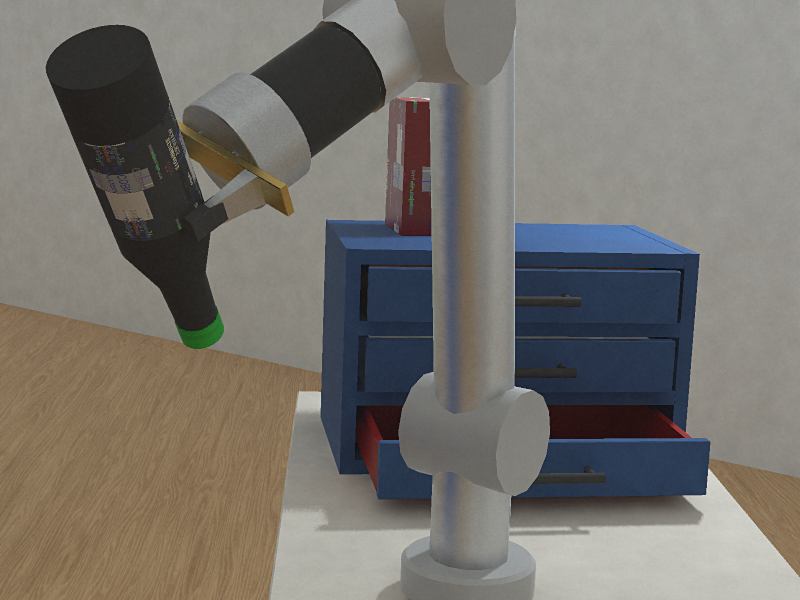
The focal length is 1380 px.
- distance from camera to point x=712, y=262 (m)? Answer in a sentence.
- Point x=712, y=262 appears at a camera distance of 3.97 meters.
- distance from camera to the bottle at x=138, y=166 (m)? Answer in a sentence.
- The bottle at x=138, y=166 appears at a camera distance of 0.79 meters.
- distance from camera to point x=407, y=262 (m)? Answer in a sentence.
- Point x=407, y=262 appears at a camera distance of 1.52 meters.
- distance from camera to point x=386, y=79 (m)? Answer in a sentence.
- Point x=386, y=79 appears at a camera distance of 0.90 meters.
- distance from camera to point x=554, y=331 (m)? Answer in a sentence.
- Point x=554, y=331 appears at a camera distance of 1.56 meters.
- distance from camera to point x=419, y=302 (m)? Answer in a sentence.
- Point x=419, y=302 appears at a camera distance of 1.52 meters.
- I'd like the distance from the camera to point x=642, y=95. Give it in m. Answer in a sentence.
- The depth of point x=642, y=95 is 4.03 meters.
